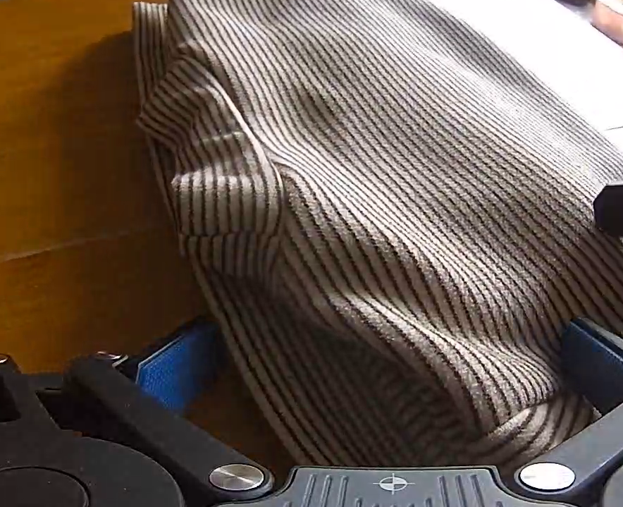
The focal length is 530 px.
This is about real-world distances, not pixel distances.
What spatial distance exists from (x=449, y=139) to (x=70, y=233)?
0.14m

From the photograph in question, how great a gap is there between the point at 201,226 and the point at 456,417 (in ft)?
0.28

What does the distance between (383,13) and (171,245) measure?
150 mm

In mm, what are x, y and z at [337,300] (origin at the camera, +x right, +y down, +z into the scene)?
(7, 12, 133)

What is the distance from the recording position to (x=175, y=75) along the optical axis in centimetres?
18.3

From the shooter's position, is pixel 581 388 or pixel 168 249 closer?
pixel 581 388

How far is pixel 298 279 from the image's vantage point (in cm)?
14.1

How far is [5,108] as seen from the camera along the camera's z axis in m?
0.23

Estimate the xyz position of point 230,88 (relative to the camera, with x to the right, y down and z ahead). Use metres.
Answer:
(-0.030, -0.057, 0.179)

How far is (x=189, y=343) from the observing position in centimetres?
12.4

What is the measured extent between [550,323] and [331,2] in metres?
0.18

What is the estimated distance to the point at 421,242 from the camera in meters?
0.15

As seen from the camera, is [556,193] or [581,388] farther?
[556,193]

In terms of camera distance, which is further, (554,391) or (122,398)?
(554,391)

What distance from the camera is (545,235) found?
155 millimetres

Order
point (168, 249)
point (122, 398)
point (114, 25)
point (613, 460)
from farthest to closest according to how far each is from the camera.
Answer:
point (114, 25)
point (168, 249)
point (122, 398)
point (613, 460)

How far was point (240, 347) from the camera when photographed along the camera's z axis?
142 millimetres

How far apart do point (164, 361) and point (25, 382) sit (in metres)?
0.03

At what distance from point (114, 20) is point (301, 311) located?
0.867 feet

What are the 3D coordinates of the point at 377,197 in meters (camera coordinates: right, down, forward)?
(0.020, -0.017, 0.159)

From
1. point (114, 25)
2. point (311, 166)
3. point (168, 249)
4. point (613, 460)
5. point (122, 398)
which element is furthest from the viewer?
point (114, 25)

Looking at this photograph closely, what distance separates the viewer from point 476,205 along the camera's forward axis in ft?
0.53

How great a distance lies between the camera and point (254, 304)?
15.1 centimetres
